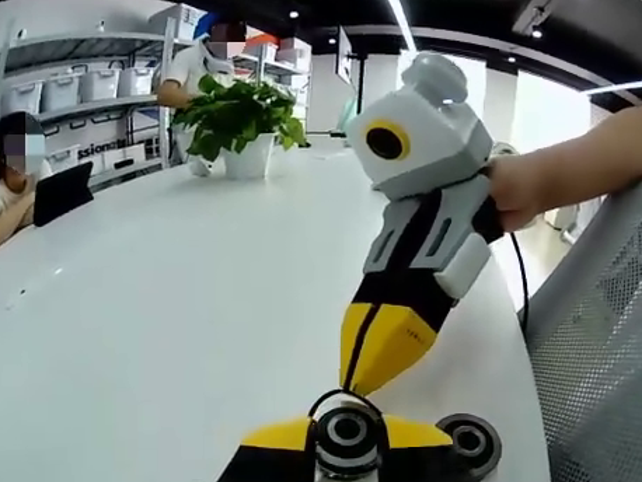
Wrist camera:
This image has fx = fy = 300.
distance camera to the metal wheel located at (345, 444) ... 0.12 m
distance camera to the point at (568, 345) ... 0.17 m
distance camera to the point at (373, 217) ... 0.50 m
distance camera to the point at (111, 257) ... 0.35 m
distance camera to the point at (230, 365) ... 0.19 m
